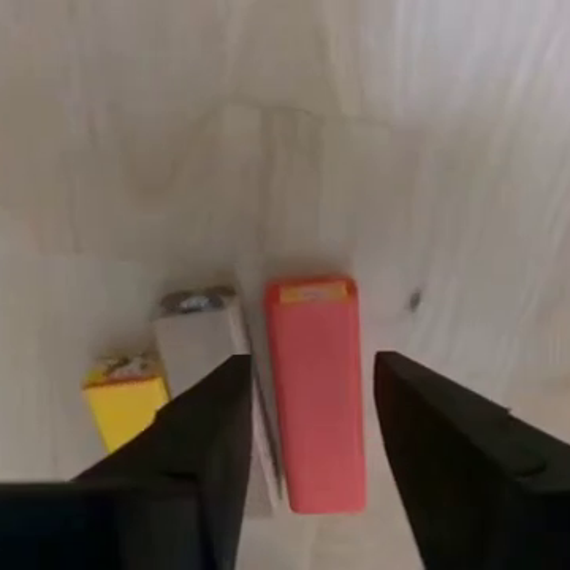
Name the side of the thin yellow block at pixel <124, 388> where the red block at pixel <311, 303> is, left or right.
Answer:
right
In this frame rotated by 180 degrees, is the thin yellow block at pixel <124, 388> to the right or left of the red block at pixel <311, 303>?
Answer:
right
